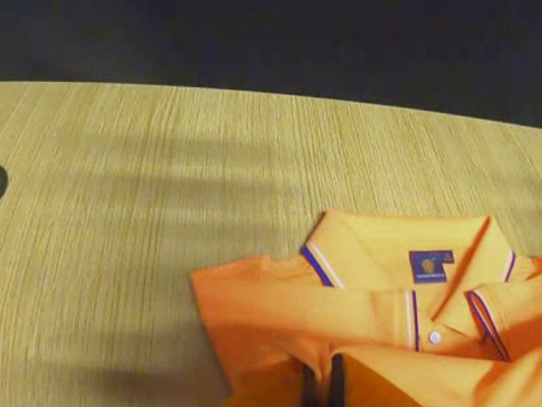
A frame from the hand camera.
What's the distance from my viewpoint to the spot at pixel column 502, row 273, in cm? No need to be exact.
Around 29 centimeters

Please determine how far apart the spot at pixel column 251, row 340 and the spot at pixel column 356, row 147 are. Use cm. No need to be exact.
Around 22 centimeters

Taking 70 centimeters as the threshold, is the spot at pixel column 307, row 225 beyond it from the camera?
No

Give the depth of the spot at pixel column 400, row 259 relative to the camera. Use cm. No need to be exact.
Around 30 centimeters

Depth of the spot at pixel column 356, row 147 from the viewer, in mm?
Around 375 millimeters

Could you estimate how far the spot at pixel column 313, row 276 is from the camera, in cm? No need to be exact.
Around 28 centimeters

